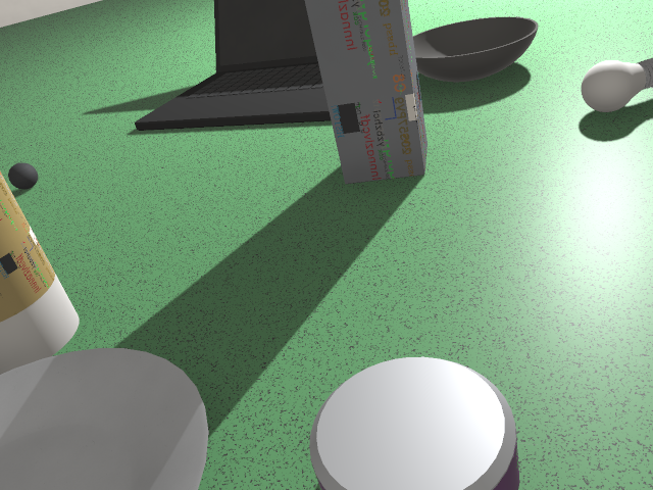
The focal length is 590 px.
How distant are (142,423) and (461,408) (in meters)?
0.171

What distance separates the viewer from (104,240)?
54.3cm

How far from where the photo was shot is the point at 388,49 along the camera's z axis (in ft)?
1.522

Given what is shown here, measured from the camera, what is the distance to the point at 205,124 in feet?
2.519

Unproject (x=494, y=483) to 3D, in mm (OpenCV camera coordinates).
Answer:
(61, 87, 216)

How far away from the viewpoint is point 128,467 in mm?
298

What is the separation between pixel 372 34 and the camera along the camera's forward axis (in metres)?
0.460

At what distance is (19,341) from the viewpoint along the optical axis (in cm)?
38.7

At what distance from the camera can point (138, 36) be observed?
1.614 metres

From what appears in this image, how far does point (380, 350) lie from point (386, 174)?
8.76 inches

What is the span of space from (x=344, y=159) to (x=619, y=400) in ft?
1.025

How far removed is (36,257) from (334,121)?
253 millimetres

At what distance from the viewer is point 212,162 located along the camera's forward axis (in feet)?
2.150

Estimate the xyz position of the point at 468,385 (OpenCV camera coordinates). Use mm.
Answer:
(61, 60, 254)

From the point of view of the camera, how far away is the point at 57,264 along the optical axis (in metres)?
0.521

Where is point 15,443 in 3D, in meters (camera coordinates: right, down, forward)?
(-0.172, 0.110, 0.331)

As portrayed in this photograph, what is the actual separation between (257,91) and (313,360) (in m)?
0.559
